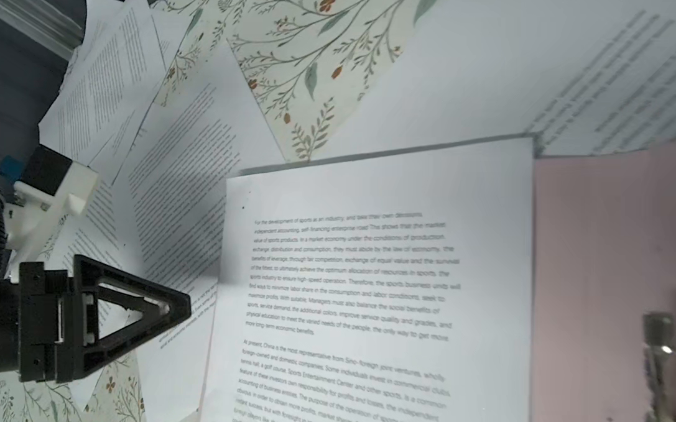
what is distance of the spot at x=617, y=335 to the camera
19.8 cm

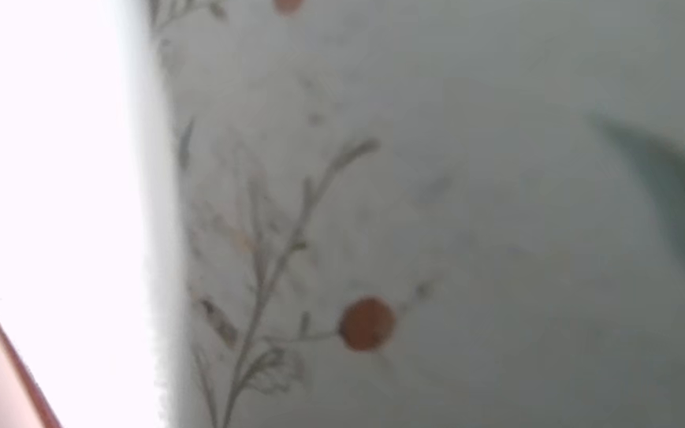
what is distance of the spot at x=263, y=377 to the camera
7.6 cm

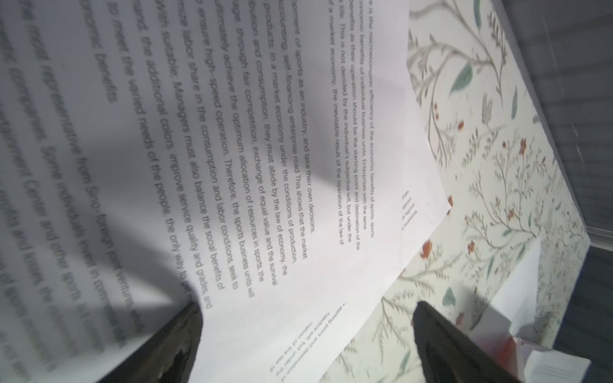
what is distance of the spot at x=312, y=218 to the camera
11.8 cm

